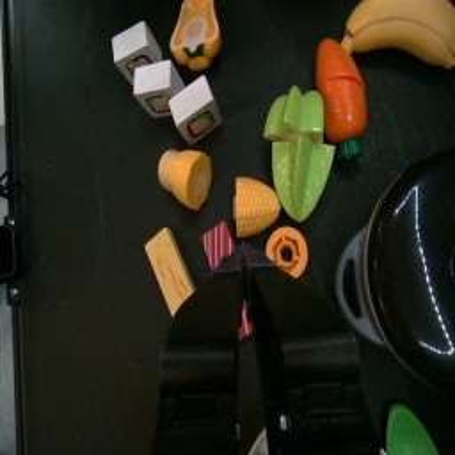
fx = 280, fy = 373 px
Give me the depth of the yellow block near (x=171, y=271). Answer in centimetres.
I'd estimate 25.4 centimetres.

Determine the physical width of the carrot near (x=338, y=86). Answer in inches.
Around 1.3 inches, I'd say.

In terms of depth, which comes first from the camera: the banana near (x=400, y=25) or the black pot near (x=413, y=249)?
The black pot is in front.

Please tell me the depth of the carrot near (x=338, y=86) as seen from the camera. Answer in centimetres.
I'd say 22.0 centimetres.

